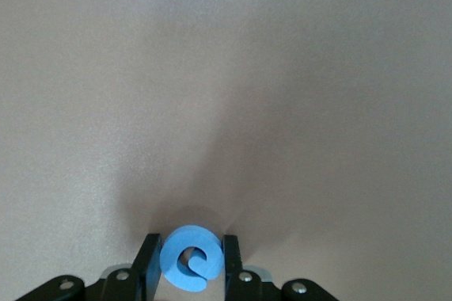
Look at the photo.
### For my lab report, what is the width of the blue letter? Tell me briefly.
I'd put it at 3.2 centimetres.

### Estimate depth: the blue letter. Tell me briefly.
The depth is 14.9 centimetres.

